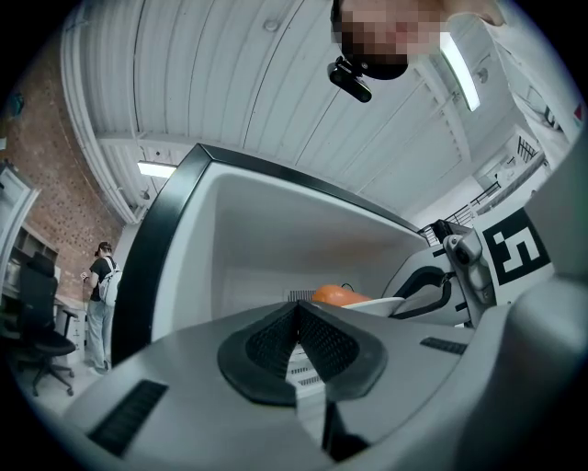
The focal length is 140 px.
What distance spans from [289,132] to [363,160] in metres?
1.101

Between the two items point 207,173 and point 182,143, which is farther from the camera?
point 182,143

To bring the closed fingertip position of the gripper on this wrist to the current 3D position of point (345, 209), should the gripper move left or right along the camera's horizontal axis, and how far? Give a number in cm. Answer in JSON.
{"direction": "right", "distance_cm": 4.2}

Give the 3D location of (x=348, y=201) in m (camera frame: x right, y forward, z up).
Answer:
(0.056, 0.136, 0.035)

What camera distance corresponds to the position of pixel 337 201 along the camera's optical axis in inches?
5.00

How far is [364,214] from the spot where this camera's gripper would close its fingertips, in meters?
0.106

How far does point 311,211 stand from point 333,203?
0.068 feet

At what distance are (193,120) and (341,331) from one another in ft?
6.693

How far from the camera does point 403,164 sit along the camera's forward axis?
1725mm

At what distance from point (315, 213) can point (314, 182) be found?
30mm

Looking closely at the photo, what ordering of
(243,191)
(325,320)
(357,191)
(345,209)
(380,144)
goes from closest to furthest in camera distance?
(325,320)
(243,191)
(345,209)
(380,144)
(357,191)

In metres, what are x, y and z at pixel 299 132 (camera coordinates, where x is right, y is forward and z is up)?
(0.060, 1.407, 1.189)

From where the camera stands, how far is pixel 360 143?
4.994 ft

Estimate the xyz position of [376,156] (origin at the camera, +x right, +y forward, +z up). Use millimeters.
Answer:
(1164, 1669, 1117)

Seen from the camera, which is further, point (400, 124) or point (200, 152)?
point (400, 124)

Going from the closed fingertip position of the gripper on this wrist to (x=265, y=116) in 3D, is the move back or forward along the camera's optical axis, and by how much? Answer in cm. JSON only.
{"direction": "forward", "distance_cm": 109.9}

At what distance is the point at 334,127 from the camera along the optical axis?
134.8 cm

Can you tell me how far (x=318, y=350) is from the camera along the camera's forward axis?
0.243 feet

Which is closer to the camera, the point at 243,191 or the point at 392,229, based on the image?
the point at 243,191

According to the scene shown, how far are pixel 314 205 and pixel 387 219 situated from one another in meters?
0.113

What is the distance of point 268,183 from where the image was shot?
3.94 inches

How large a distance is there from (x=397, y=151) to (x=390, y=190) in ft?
2.788

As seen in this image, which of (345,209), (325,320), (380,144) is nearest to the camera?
(325,320)

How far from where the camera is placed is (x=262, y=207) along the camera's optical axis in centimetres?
11.8

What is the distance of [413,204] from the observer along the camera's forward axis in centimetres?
257.5

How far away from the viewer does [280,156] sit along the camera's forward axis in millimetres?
1667

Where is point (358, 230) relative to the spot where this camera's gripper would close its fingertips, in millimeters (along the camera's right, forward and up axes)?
(72, 54, 59)
